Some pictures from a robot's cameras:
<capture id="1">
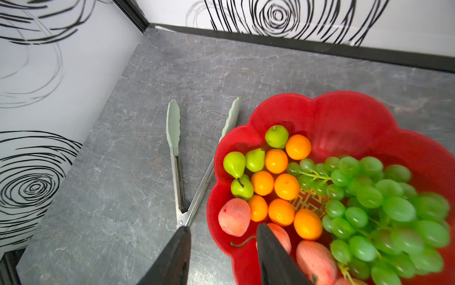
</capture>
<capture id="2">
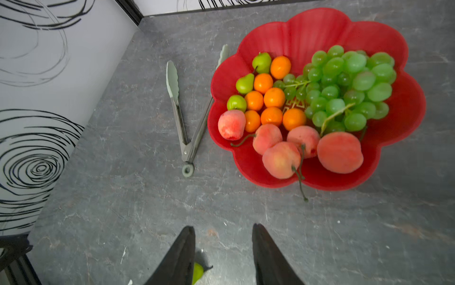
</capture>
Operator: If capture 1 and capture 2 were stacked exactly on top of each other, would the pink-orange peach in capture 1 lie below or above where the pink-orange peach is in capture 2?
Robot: below
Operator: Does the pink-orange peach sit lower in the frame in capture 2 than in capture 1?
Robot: no
